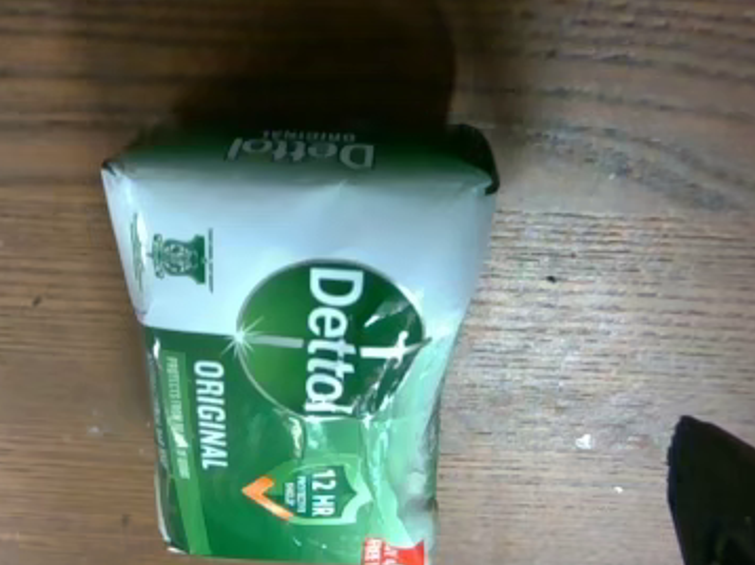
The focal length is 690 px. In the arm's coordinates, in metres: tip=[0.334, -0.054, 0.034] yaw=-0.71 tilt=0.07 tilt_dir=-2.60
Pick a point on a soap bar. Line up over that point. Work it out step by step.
Soap bar: at (304, 235)
Spot straight below the gripper: (283, 407)
Offset right in the picture ≈ 0.003 m
Offset up in the picture ≈ 0.029 m
Picture right, in the arm's axes = (cos(yaw), sin(yaw)) = (cos(-0.71), sin(-0.71)) = (0.758, -0.652)
Picture up, in the arm's axes = (-sin(yaw), cos(yaw)) = (0.652, 0.758)
Move = offset right * picture right + offset up * picture up = 0.003 * (0.758, -0.652) + 0.029 * (0.652, 0.758) = (0.021, 0.020) m
Target = tip + move = (0.334, -0.054) + (0.021, 0.020) = (0.355, -0.034) m
Length of the move = sqrt(0.021^2 + 0.020^2) = 0.029 m
Lined up before the move (within 0.02 m)? 0.029 >= 0.02, so no
